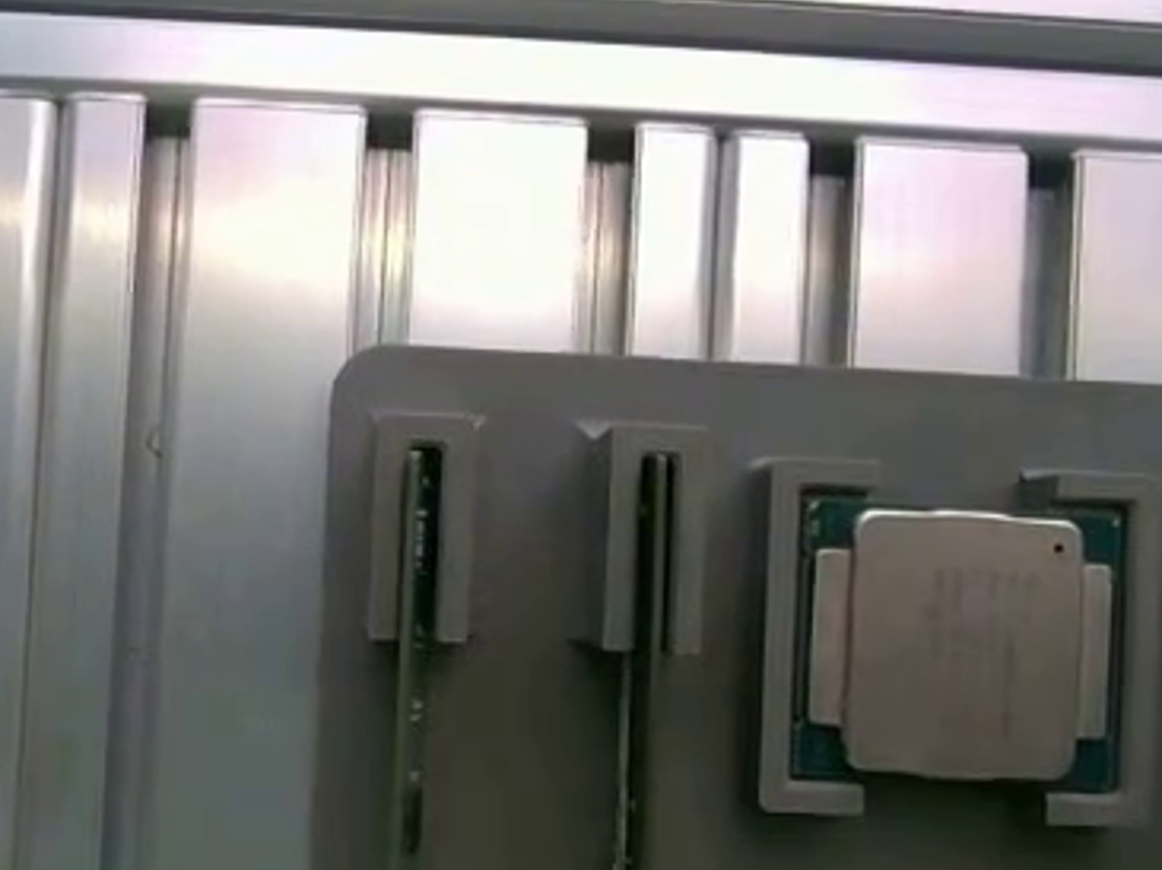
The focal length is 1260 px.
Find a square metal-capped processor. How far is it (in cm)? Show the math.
Position in the image: (966, 598)
Endpoints: (957, 779), (972, 513)
Apparent span = sqrt((972 - 957)^2 + (779 - 513)^2) = 266 px
Real span: about 4.3 cm
Distance from the camera = focal length * real span / apparent span = 1260 * 4.3 / 266 = 20.4 cm
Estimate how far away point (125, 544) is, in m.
0.221
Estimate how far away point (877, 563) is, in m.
0.202
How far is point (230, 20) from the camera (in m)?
0.228
